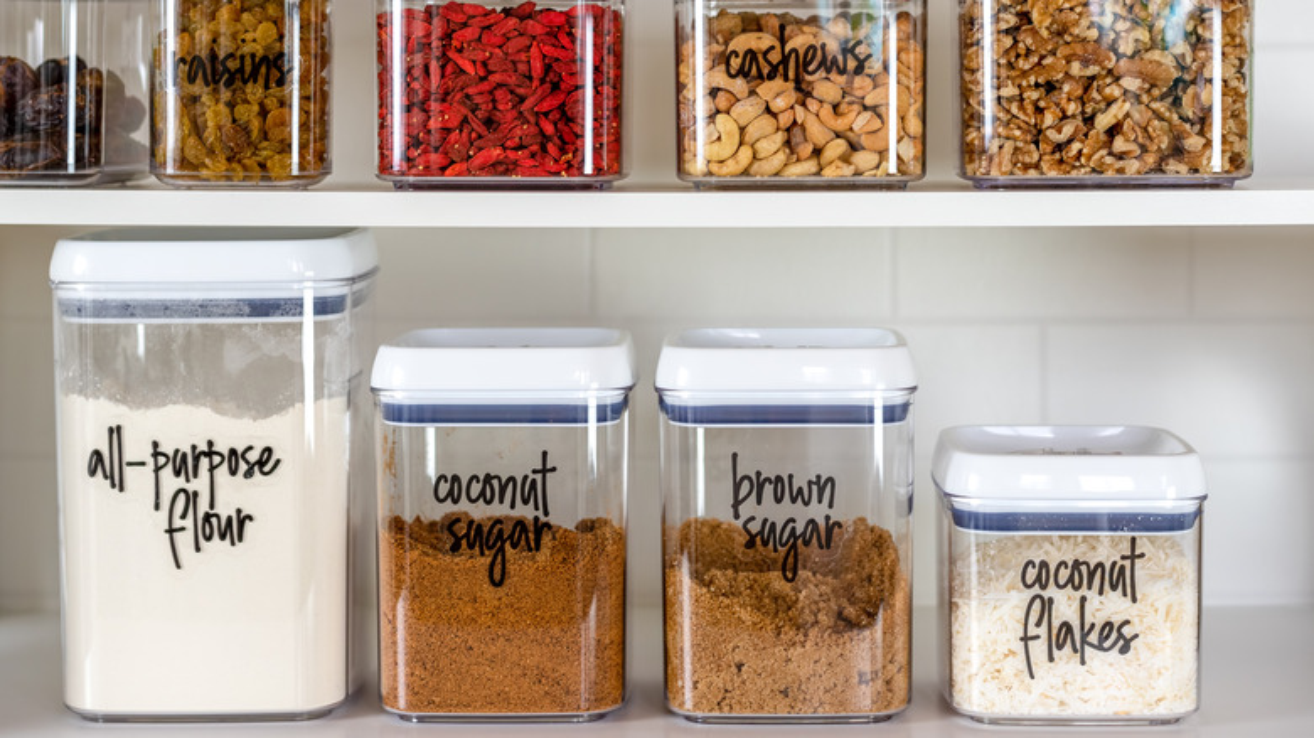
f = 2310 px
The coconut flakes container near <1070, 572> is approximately 11.2cm in width.
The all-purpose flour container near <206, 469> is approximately 12.5cm in width.
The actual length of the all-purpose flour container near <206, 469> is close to 21.3cm.
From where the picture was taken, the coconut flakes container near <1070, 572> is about 99.6cm away.
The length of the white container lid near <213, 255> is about 14.0cm.
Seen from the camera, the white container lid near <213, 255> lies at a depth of 99.4cm.
